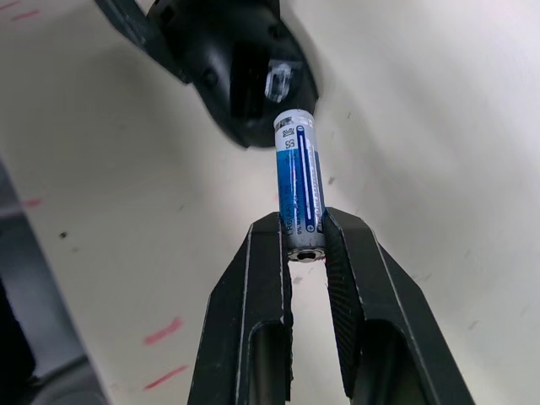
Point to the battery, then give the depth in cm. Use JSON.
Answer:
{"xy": [296, 177], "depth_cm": 9.9}

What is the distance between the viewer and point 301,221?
0.303 ft

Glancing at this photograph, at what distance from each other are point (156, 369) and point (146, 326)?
2.1cm

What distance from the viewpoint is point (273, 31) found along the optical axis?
0.560ft

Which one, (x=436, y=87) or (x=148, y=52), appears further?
(x=436, y=87)

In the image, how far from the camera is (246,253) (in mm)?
74

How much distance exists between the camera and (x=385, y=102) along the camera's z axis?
0.192 meters

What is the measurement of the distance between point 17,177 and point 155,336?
11.2 cm

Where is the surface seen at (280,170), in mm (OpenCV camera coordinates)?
(3, -9, 103)

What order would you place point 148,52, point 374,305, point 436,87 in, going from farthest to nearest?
point 436,87 > point 148,52 > point 374,305

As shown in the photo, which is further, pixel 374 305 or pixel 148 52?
pixel 148 52

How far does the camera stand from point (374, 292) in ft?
0.206

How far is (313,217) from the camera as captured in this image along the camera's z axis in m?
0.093

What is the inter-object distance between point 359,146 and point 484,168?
0.073m

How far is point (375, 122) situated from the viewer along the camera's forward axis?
0.189m

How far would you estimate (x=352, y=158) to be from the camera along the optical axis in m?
0.184

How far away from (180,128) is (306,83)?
7.3cm

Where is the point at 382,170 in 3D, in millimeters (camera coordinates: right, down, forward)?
(62, -15, 183)
